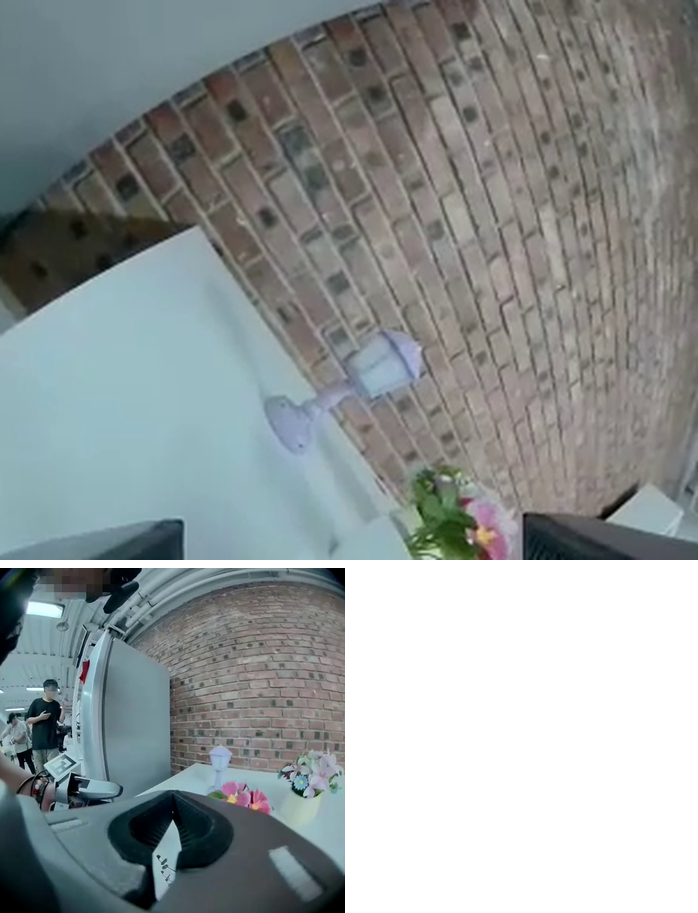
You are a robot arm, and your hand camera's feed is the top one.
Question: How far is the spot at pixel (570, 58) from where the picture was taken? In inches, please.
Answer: 28.4 in.

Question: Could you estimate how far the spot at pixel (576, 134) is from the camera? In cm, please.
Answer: 77.3 cm.

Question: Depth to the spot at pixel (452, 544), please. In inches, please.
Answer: 8.3 in.

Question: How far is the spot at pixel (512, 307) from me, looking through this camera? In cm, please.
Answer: 84.0 cm.

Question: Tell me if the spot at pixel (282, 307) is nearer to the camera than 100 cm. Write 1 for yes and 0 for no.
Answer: 1

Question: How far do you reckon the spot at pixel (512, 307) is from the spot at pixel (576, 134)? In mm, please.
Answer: 474 mm.

